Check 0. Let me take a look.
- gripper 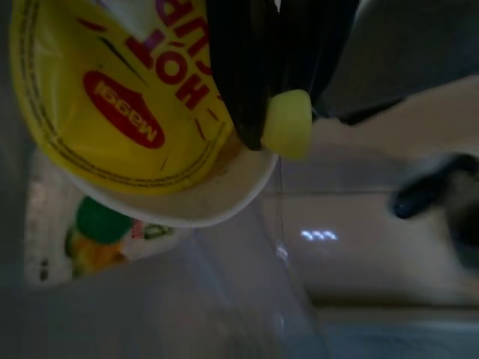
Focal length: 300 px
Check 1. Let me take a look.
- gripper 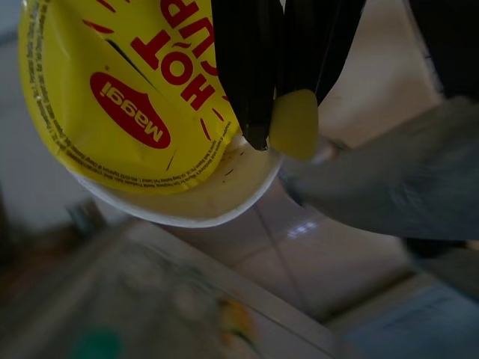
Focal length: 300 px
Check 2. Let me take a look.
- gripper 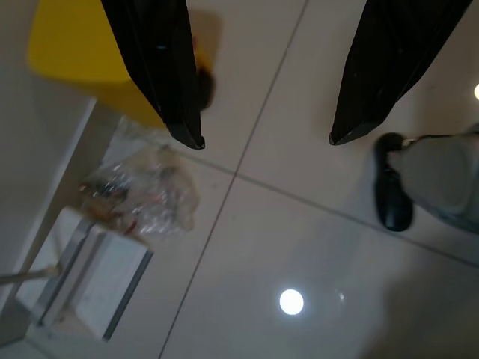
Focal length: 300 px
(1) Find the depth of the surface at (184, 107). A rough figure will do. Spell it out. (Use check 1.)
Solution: twelve centimetres
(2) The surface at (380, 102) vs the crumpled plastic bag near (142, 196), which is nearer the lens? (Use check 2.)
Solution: the surface at (380, 102)
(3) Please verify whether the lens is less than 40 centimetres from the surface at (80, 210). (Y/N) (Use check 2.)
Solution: N
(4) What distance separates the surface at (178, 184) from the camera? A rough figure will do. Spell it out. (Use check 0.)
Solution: ten centimetres
